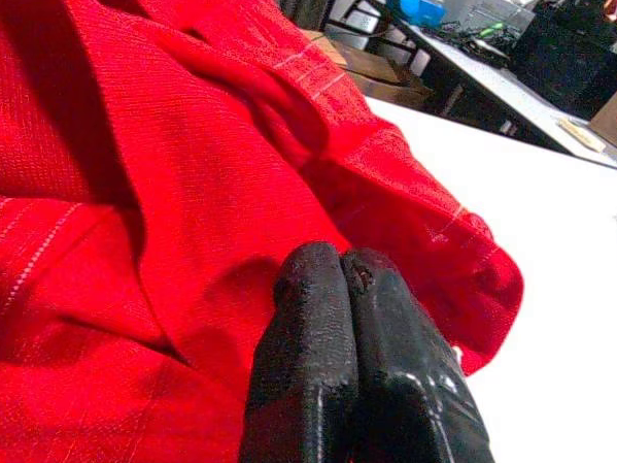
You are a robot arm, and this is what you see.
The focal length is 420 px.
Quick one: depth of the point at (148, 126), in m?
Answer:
0.103 m.
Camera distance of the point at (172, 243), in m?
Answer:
0.114 m.
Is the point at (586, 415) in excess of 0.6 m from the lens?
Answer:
No.
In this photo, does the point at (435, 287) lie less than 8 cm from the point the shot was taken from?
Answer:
No.
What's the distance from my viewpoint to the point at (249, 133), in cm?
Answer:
11.2 cm.
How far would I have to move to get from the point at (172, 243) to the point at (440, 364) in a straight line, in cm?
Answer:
7.8 cm.
